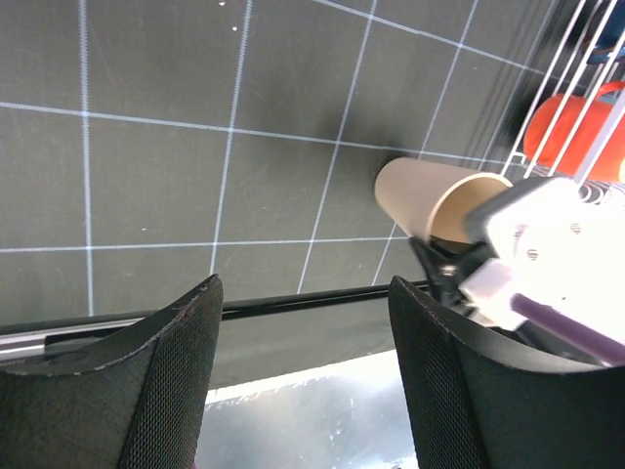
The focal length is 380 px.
Question: Determine the axial distance between the fingertips and the orange cup.
Answer: 21.0 centimetres

Question: Lateral shift needed to align the end effector with the orange cup?
Answer: right by 30.1 centimetres

